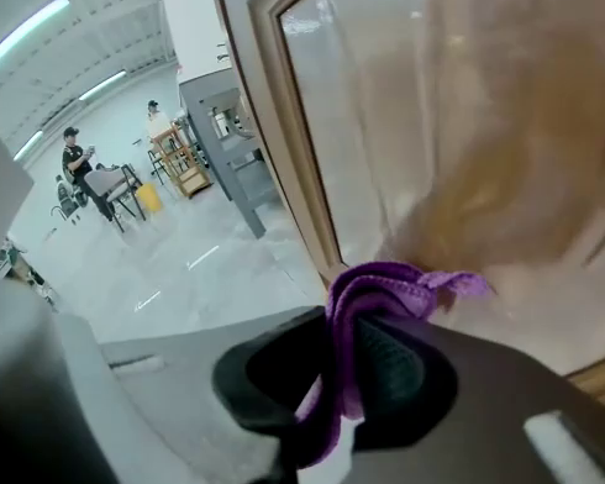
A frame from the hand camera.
Input: What distance separates the spot at (x=332, y=198) from the camera?
Output: I'd say 12.0 centimetres.
Input: What distance separates the purple cloth @ (x=363, y=293) from the camera?
Output: I'd say 10.0 centimetres.
Input: What distance separates the spot at (x=258, y=158) from the camera?
Output: I'd say 138.7 centimetres.
Input: What distance separates the spot at (x=224, y=274) from the camera?
Output: I'd say 90.3 centimetres.
Input: What distance separates the spot at (x=357, y=214) from the camera?
Output: I'd say 10.7 centimetres.
Input: What distance separates the spot at (x=251, y=240) from the camera?
Output: I'd say 101.2 centimetres.
Input: What's the 3D distance the spot at (x=357, y=214) to the purple cloth @ (x=363, y=293)?
Output: About 4.7 centimetres, straight-line.
